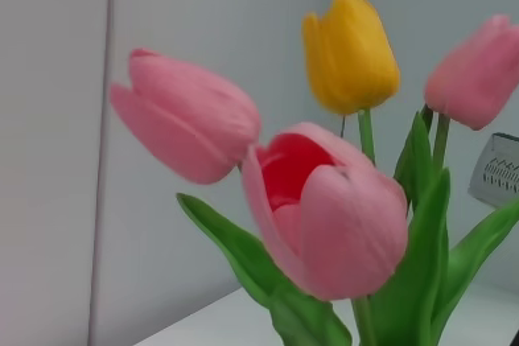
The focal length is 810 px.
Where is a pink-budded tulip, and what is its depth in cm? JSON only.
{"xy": [189, 116], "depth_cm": 23.4}
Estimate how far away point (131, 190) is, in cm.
69.7
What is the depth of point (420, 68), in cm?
104.1
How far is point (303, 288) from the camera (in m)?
0.18
